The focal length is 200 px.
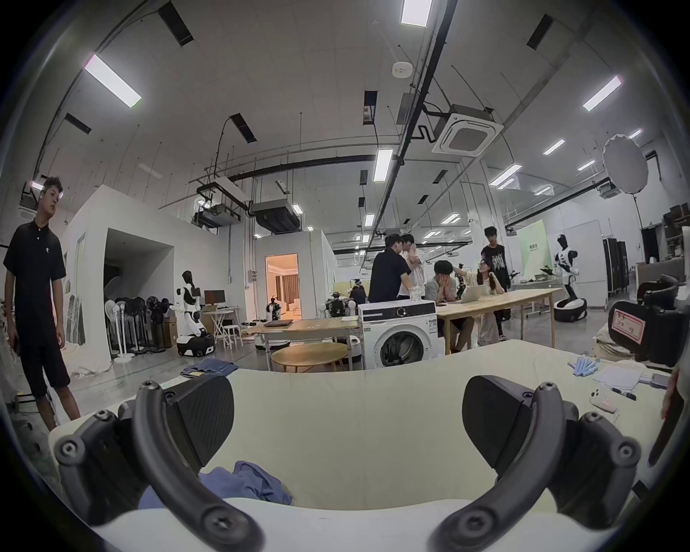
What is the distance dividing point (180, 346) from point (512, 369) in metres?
4.30

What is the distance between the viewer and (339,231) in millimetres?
10111

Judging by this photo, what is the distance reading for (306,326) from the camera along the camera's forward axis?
1681mm

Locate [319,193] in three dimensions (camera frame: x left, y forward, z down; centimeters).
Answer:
(111.0, 834.0, -359.2)

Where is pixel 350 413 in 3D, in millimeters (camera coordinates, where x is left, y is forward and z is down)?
(-17, 590, 461)

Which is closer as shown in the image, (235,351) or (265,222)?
(235,351)

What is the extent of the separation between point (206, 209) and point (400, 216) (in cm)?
841.5

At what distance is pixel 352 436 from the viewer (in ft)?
1.51

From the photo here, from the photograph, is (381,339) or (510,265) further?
(510,265)

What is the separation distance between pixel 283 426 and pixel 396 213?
10.26 m

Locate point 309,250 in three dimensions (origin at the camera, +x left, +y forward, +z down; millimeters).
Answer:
(1162, 6618, -855)

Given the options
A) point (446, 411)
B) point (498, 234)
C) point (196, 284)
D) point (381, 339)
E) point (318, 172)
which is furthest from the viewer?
point (318, 172)

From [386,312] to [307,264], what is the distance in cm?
535.0

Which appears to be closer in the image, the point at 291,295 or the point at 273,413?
the point at 273,413

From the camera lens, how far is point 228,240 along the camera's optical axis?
585.8 centimetres

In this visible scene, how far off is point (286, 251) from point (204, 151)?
426.5 centimetres

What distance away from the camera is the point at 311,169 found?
6.65 meters

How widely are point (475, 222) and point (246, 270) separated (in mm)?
7754

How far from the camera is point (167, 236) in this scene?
3.58m

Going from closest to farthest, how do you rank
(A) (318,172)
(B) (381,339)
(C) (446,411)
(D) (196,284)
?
(C) (446,411), (B) (381,339), (D) (196,284), (A) (318,172)

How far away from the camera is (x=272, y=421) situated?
53.4 cm

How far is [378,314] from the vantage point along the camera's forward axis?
4.908 feet

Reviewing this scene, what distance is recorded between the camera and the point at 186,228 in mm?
4236
